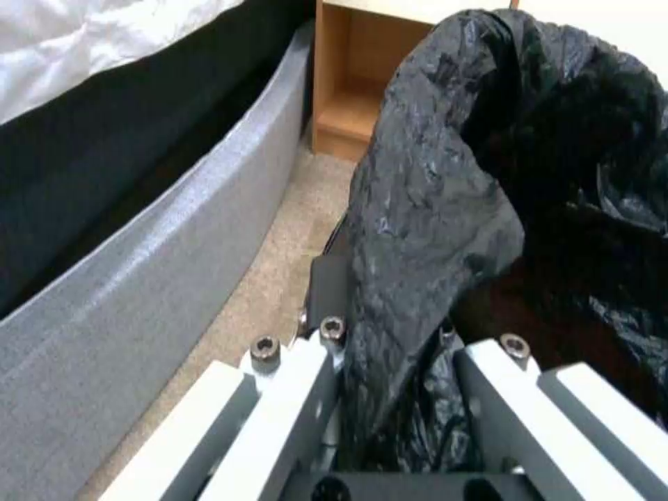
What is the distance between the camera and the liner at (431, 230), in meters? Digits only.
0.107
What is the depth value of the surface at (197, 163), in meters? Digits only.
0.482
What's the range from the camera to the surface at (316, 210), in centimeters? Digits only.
75.5
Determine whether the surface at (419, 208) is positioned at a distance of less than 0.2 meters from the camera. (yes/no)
yes
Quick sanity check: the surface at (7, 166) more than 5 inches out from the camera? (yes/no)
yes
